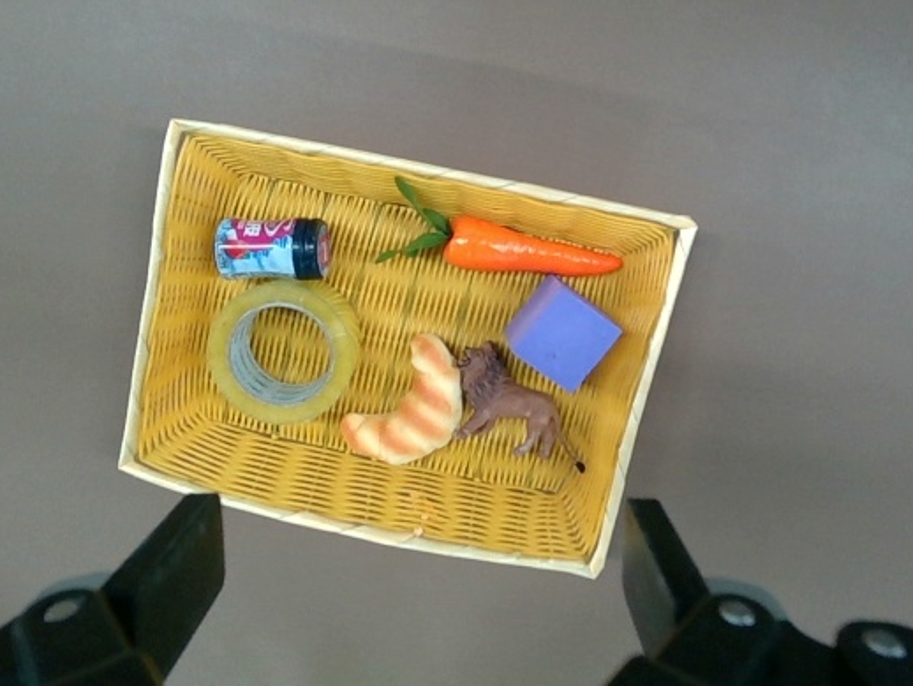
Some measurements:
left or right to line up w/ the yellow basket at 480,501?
right
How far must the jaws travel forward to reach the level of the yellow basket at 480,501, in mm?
385
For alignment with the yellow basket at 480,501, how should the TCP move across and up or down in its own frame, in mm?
right: 19, then down: 183
